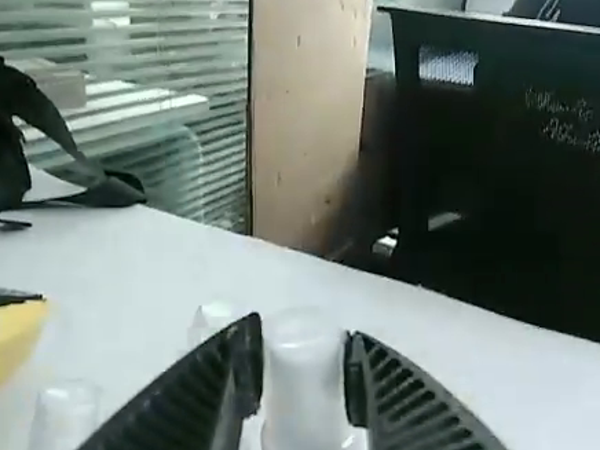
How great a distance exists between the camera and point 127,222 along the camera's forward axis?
68.9cm

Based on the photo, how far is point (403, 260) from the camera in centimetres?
79.6

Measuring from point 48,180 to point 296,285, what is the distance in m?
0.368

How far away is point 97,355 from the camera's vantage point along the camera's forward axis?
18.21 inches

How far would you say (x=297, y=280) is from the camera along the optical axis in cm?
57.9

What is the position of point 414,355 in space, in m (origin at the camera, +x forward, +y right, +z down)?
(0.471, 0.088, 0.101)

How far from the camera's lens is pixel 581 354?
0.477 m

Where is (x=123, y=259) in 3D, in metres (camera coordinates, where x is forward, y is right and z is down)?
(0.609, -0.170, 0.033)

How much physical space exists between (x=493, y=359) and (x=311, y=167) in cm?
100.9

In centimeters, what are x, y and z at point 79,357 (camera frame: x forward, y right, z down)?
(46.2, -16.1, 9.7)

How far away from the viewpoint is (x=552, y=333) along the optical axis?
0.505 m

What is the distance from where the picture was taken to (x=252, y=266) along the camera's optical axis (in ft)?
1.973

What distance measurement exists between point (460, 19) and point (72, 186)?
1.563 ft

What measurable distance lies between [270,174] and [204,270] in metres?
0.743

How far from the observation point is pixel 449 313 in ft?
1.736

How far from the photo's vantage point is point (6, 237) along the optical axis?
0.641m

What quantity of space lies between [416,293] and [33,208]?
1.439 feet

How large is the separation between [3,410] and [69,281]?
0.175 meters
